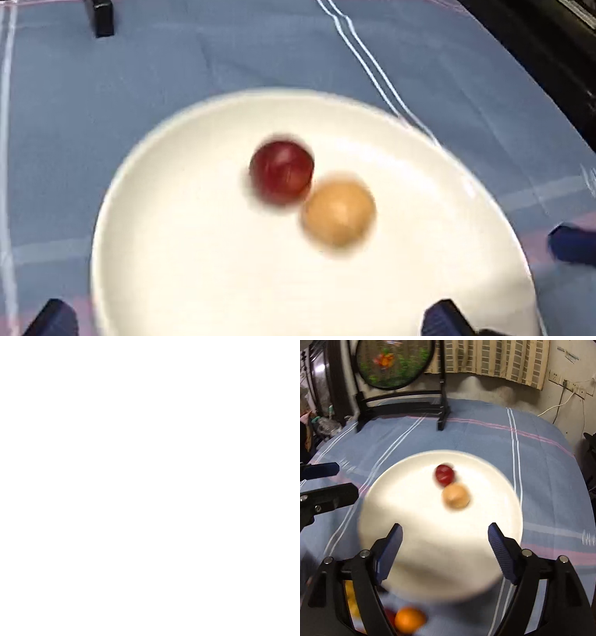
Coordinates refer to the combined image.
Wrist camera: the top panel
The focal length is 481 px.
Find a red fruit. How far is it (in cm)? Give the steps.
Location: (282, 171)
Opposite edges: (273, 206), (287, 139)
Apparent span = sqrt((287 - 273)^2 + (206 - 139)^2) = 68 px
True span ≈ 3.9 cm
Depth = focal length * true span / apparent span = 481 * 3.9 / 68 = 27.6 cm
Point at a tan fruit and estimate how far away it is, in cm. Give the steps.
Location: (337, 214)
Opposite edges: (321, 246), (356, 180)
Apparent span = sqrt((356 - 321)^2 + (246 - 180)^2) = 75 px
True span ≈ 4.3 cm
Depth = focal length * true span / apparent span = 481 * 4.3 / 75 = 27.6 cm
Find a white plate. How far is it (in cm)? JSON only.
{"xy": [186, 300], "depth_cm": 23.8}
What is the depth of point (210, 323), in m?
0.234
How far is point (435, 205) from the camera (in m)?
0.306
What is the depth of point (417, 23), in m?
0.470
